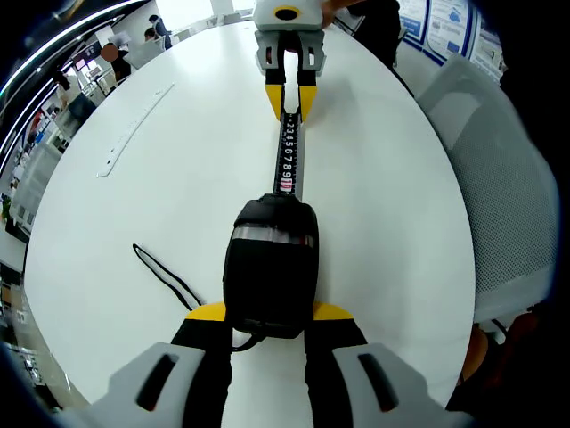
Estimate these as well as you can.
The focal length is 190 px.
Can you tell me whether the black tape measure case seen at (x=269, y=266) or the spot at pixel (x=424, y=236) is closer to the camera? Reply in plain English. Between the black tape measure case seen at (x=269, y=266) and the spot at pixel (x=424, y=236), the one more in the foreground is the black tape measure case seen at (x=269, y=266).
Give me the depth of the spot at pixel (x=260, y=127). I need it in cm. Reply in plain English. From the viewpoint of this photo, the spot at pixel (x=260, y=127) is 22.8 cm away.
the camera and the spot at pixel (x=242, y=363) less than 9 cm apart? No
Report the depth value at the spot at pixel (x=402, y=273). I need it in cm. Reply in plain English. The spot at pixel (x=402, y=273) appears at a camera distance of 14.5 cm.
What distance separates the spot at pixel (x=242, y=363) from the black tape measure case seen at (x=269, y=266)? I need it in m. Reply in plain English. The straight-line distance between the spot at pixel (x=242, y=363) and the black tape measure case seen at (x=269, y=266) is 0.116 m.
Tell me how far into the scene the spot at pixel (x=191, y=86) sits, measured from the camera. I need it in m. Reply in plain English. The spot at pixel (x=191, y=86) appears at a camera distance of 0.317 m.
